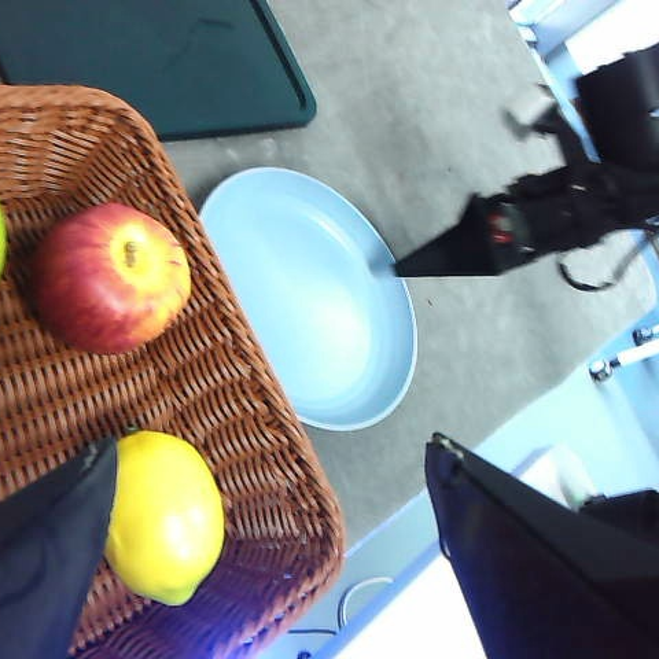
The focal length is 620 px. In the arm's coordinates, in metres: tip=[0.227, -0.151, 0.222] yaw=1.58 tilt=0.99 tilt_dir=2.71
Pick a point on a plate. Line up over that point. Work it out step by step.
Plate: at (308, 264)
Going straight down, the gripper lands at: (24, 576)
Offset right in the picture ≈ 0.170 m
Offset up in the picture ≈ 0.236 m
Picture right, in the arm's axes = (cos(yaw), sin(yaw)) = (cos(1.58), sin(1.58)) = (-0.009, 1.000)
Picture up, in the arm's axes = (-sin(yaw), cos(yaw)) = (-1.000, -0.009)
Move = offset right × picture right + offset up × picture up = 0.170 × (-0.009, 1.000) + 0.236 × (-1.000, -0.009) = (-0.238, 0.168) m
Target = tip + move = (0.227, -0.151) + (-0.238, 0.168) = (-0.011, 0.017) m
Distance to move = √((-0.238)² + 0.168²) = 0.291 m
Already lined up (within 0.02 m)? 0.291 ≥ 0.02, so no
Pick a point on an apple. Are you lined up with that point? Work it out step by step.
Apple: at (109, 268)
Going straight down, the gripper lands at: (24, 576)
Offset right in the picture ≈ -0.004 m
Offset up in the picture ≈ 0.122 m
Picture right, in the arm's axes = (cos(yaw), sin(yaw)) = (cos(1.58), sin(1.58)) = (-0.009, 1.000)
Picture up, in the arm's axes = (-sin(yaw), cos(yaw)) = (-1.000, -0.009)
Move = offset right × picture right + offset up × picture up = -0.004 × (-0.009, 1.000) + 0.122 × (-1.000, -0.009) = (-0.122, -0.005) m
Target = tip + move = (0.227, -0.151) + (-0.122, -0.005) = (0.105, -0.156) m
Distance to move = √((-0.122)² + (-0.005)²) = 0.122 m
Lined up (within 0.02 m)? 0.122 ≥ 0.02, so no
